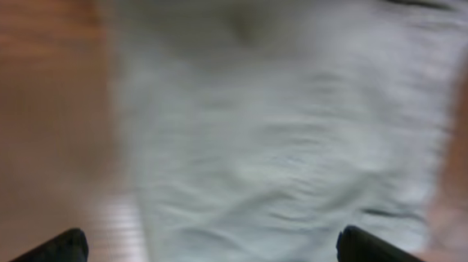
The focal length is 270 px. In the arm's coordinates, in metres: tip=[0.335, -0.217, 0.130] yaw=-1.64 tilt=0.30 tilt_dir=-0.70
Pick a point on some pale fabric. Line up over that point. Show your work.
Pale fabric: at (277, 139)
Where the gripper would land: (182, 151)
Error right in the picture ≈ 0.086 m
Error up in the picture ≈ 0.009 m
Picture right, in the arm's axes = (cos(yaw), sin(yaw)) = (cos(-1.64), sin(-1.64)) = (-0.069, -0.998)
Picture up, in the arm's axes = (-sin(yaw), cos(yaw)) = (0.998, -0.069)
Move = error right × picture right + error up × picture up = 0.086 × (-0.069, -0.998) + 0.009 × (0.998, -0.069) = (0.003, -0.086) m
Goal = tip + move = (0.335, -0.217) + (0.003, -0.086) = (0.338, -0.303) m
Distance to move = √(0.003² + (-0.086)²) = 0.086 m
Lined up to begin with (within 0.02 m)? 0.086 ≥ 0.02, so no
